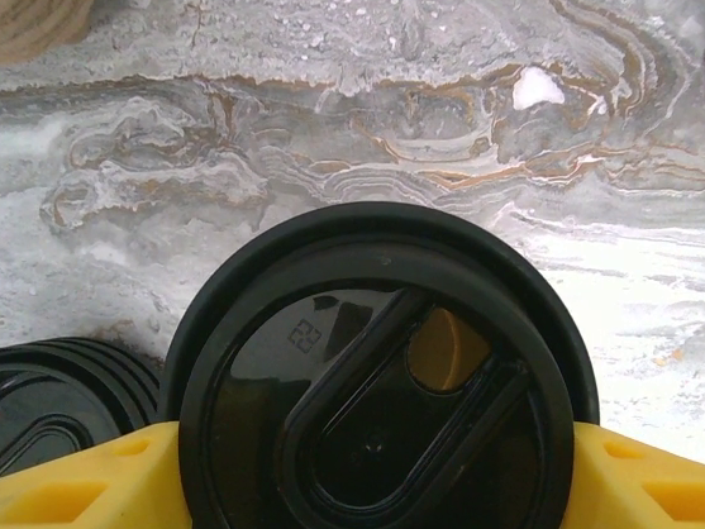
From where this photo was taken, how far away is the takeout coffee @ (380, 409)?
(1) 0.094 m
(2) 0.181 m
-> 1
From where this photo was taken, how far away is pixel (184, 195)?
(1) 0.152 m
(2) 0.224 m
-> 2
From where this photo was taken, how far away is pixel (598, 482)?
(1) 0.036 m
(2) 0.072 m
(3) 0.144 m
-> 2
From where this photo was taken, how far away is pixel (322, 158)?
(1) 0.218 m
(2) 0.152 m
-> 1
From where this photo was taken, how far away is pixel (313, 514)?
(1) 0.183 m
(2) 0.379 m
(3) 0.088 m
(4) 0.043 m
-> 3
From where this photo was taken, how far away is pixel (61, 124)?
(1) 0.427 m
(2) 0.228 m
-> 2
